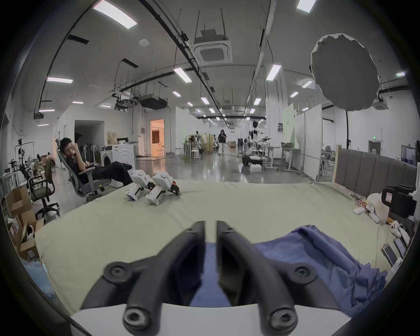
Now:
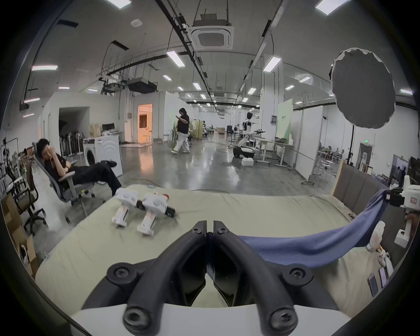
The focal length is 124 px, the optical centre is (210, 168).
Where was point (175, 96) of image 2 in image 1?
[186, 111]
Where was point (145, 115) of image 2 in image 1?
[157, 131]
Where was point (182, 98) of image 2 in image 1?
[192, 114]
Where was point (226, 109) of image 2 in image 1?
[236, 122]
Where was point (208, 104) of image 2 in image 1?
[217, 118]
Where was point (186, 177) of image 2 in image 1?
hidden
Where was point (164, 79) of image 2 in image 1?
[174, 95]
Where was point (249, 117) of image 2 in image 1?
[254, 126]
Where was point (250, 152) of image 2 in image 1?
[258, 160]
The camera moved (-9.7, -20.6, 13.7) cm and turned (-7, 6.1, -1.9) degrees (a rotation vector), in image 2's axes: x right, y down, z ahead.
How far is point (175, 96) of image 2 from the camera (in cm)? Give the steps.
Same point in image 1: (186, 111)
Lens distortion: too large to triangulate
Depth ≈ 651.7 cm
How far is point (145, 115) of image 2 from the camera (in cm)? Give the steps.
Same point in image 1: (157, 131)
Lens distortion: too large to triangulate
Depth ≈ 623.2 cm
